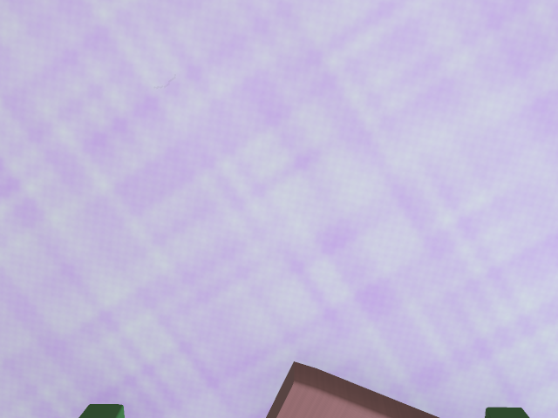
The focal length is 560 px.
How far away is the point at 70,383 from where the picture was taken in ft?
0.478

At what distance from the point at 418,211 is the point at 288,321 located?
0.137ft

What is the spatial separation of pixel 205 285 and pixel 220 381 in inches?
1.07

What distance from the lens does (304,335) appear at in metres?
0.139

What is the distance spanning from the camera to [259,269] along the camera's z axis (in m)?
0.135

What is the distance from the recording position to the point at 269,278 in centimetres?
13.6

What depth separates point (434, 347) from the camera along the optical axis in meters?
0.139

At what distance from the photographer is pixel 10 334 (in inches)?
5.62

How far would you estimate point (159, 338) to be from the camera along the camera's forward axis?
5.56 inches

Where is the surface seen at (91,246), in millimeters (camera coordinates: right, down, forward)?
(-45, 9, 135)

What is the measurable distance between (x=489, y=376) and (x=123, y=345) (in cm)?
9.3

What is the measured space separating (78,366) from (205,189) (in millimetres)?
59

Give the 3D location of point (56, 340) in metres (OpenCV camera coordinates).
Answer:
(-0.057, 0.033, 0.142)

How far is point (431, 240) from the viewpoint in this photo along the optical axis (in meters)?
0.131

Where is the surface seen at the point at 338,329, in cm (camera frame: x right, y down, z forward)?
(1.5, 3.0, 13.9)

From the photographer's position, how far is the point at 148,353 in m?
0.142

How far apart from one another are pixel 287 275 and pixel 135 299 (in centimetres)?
3.8
